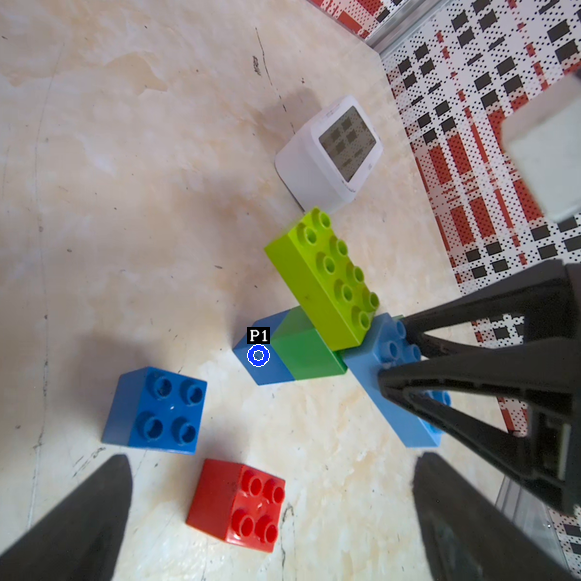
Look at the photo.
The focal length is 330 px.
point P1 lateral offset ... Left by 0.8 cm
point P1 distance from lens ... 21.2 cm
